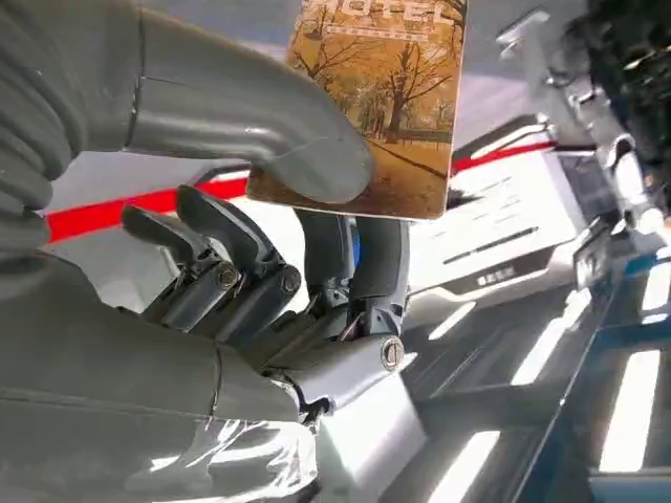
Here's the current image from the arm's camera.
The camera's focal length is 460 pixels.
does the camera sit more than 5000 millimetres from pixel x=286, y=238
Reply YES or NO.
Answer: NO
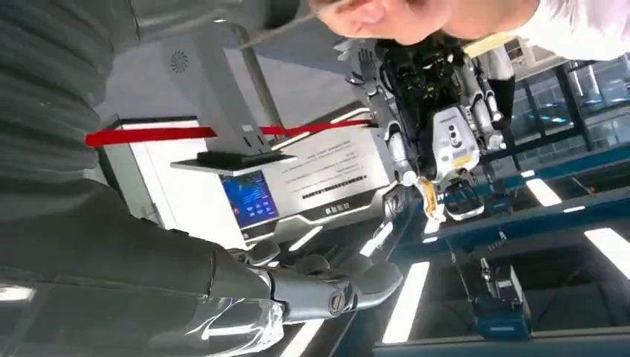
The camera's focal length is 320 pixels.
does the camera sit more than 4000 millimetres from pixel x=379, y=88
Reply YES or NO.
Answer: NO
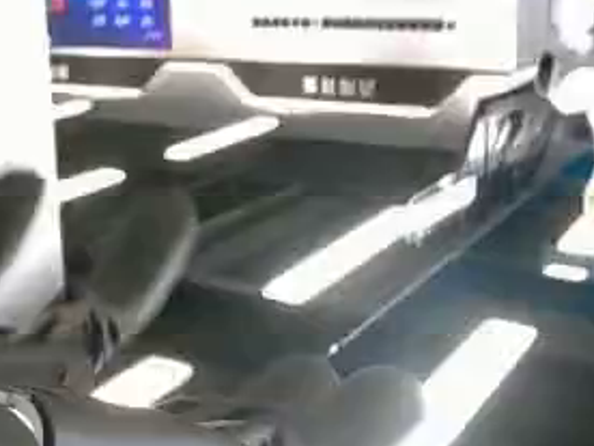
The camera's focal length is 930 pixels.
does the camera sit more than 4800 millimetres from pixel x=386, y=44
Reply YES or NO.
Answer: YES
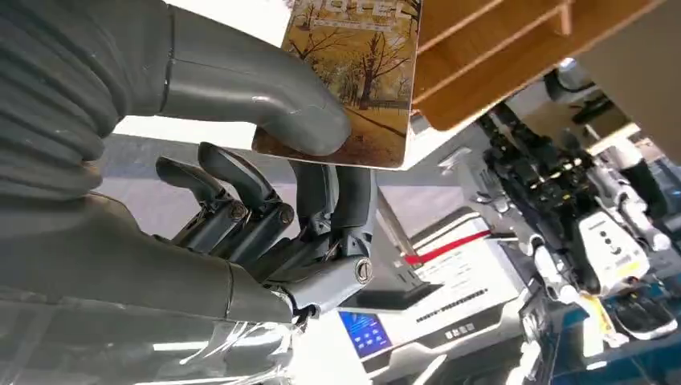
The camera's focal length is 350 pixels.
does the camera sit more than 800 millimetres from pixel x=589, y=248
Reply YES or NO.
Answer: YES
